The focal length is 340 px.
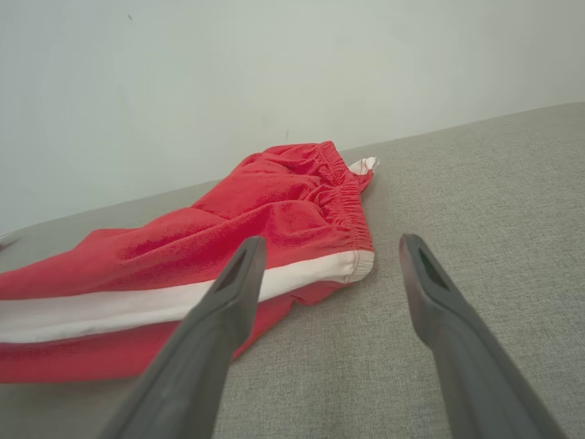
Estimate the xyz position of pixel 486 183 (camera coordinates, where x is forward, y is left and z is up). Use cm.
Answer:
(28.2, -17.5, 3.3)

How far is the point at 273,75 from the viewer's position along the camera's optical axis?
1.994ft

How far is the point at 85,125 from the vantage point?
28.21 inches

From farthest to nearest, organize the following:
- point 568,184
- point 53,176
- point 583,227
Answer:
point 53,176
point 568,184
point 583,227

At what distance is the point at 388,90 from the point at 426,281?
56.9 cm

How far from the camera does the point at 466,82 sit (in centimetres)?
55.1

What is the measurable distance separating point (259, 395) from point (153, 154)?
2.060 feet

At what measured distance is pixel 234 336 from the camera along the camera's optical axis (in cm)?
9.1

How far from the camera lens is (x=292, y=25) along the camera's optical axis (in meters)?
0.56

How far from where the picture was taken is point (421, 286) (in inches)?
3.37

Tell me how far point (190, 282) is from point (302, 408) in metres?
0.10

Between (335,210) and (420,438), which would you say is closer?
(420,438)

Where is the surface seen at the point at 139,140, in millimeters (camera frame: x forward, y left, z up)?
(711, 292, 153)

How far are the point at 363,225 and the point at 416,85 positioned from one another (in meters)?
0.44

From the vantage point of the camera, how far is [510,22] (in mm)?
497

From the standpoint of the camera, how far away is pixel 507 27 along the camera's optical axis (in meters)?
0.50

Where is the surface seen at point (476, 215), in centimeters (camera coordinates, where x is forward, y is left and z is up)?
(24.9, -14.6, 0.4)

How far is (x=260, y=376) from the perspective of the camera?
0.20 m

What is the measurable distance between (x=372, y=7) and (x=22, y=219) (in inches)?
34.58

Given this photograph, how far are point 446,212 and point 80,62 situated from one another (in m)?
0.69

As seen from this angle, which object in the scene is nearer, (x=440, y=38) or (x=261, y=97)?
(x=440, y=38)

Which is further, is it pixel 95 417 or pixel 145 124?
pixel 145 124

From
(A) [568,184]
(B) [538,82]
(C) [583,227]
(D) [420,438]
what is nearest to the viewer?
(D) [420,438]
